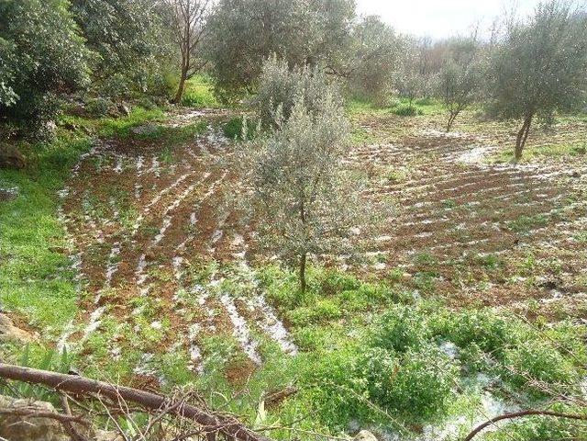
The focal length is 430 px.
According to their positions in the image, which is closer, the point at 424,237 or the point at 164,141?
the point at 424,237

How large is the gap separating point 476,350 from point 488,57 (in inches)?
849

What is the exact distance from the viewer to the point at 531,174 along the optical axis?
19.8 meters

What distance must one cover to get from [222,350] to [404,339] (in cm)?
361

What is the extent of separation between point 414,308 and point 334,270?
2.55 metres

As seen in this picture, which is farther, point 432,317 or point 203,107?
point 203,107

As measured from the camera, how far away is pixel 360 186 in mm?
9820

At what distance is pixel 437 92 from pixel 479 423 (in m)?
29.1

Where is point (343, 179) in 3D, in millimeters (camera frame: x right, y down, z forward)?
(1170, -956, 9961)

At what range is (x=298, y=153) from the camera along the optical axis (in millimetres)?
9383

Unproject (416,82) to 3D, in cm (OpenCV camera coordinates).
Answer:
(1224, -1370, 4222)

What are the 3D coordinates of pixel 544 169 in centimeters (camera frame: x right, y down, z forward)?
(1208, -245, 2048)

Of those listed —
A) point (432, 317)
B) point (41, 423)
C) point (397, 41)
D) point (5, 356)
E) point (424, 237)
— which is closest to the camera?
point (41, 423)

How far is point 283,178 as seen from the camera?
31.4 feet

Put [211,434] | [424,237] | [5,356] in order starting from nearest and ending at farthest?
1. [211,434]
2. [5,356]
3. [424,237]

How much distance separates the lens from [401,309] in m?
8.43

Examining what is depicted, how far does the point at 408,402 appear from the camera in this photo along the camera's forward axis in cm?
682

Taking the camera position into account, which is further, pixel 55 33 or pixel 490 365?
pixel 55 33

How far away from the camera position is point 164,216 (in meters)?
14.8

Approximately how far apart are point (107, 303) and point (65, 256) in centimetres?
281

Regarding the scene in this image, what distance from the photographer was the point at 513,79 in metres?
20.7

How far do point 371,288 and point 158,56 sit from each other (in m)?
21.0

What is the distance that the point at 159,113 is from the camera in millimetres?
27422
